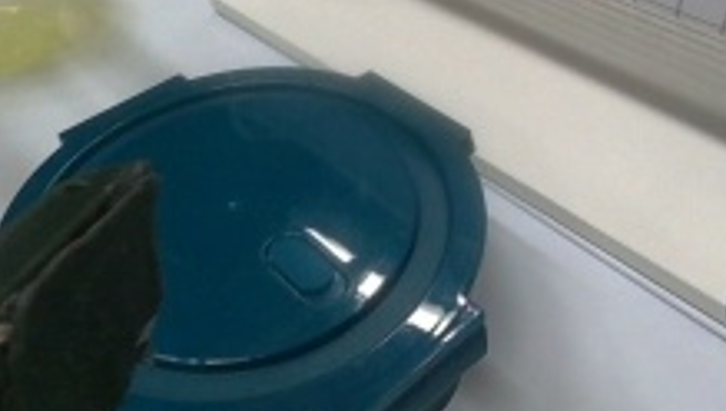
(1) From where this photo was taken, how far away is pixel (x=621, y=406)?
Solution: 24.0 centimeters
(2) From where this photo was taken, how far away is pixel (x=399, y=396)?
Solution: 17.5 centimeters
(3) From where this photo was taken, how far away is pixel (x=611, y=399)?
Solution: 24.1 centimeters
(4) From where this photo was taken, how far away is pixel (x=707, y=71)?
Solution: 33.7 centimeters
